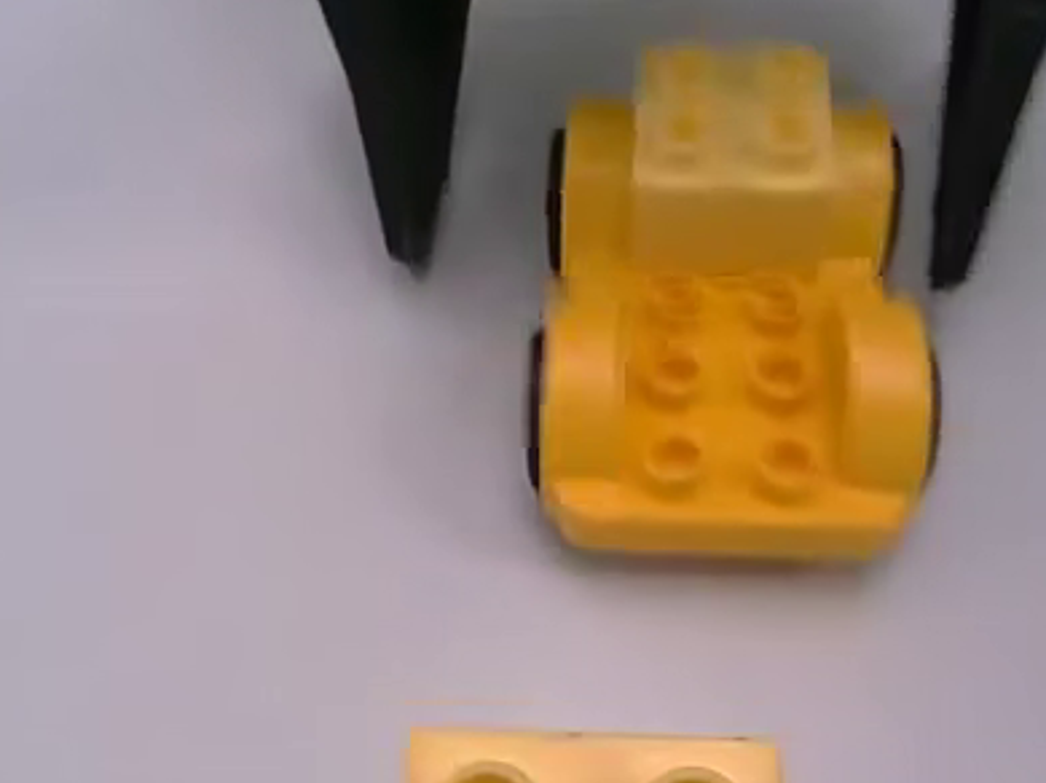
Q1. Estimate the width of the yellow assembly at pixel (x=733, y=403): is it below 3.7 centimetres?
A: No B: Yes
A1. A

Q2. Centring the yellow assembly horizontally in the frame: does it need to travel right or left?
A: left B: right
A2. A

